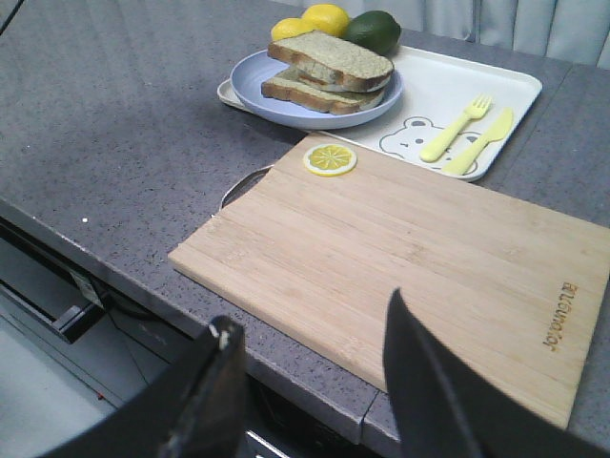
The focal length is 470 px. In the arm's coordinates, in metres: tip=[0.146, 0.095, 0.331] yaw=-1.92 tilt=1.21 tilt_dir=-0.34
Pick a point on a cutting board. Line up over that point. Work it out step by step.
Cutting board: at (502, 274)
Going straight down, the gripper lands: below the picture
Gap right in the picture ≈ 0.153 m
Gap up in the picture ≈ 0.195 m
Picture right, in the arm's axes = (cos(yaw), sin(yaw)) = (cos(-1.92), sin(-1.92)) = (-0.342, -0.940)
Picture up, in the arm's axes = (-sin(yaw), cos(yaw)) = (0.940, -0.342)
Move = gap right × picture right + gap up × picture up = 0.153 × (-0.342, -0.940) + 0.195 × (0.940, -0.342) = (0.131, -0.211) m
Target = tip + move = (0.146, 0.095) + (0.131, -0.211) = (0.277, -0.116) m
Length of the move = √(0.131² + (-0.211)²) = 0.248 m
Lined up before the move (within 0.02 m)? 0.248 ≥ 0.02, so no
